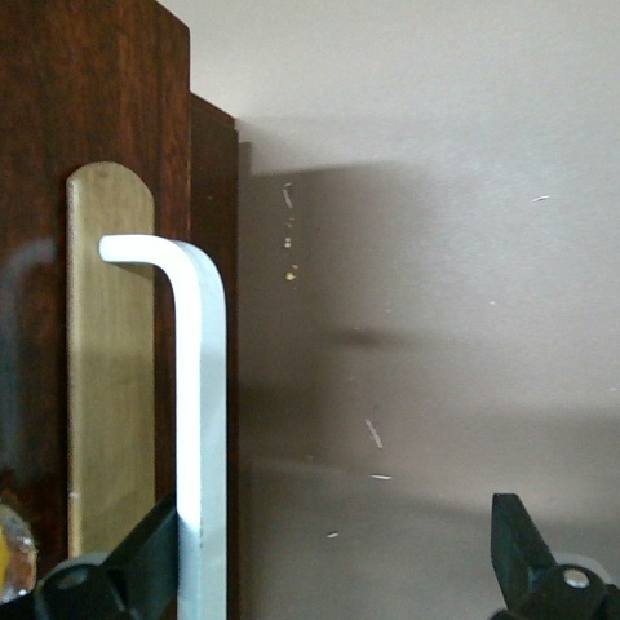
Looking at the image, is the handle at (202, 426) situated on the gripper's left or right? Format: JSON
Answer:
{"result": "left"}
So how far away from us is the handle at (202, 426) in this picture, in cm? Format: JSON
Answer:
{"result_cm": 13}
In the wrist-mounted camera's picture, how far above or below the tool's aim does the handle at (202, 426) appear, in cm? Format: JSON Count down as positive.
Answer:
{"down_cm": -4}
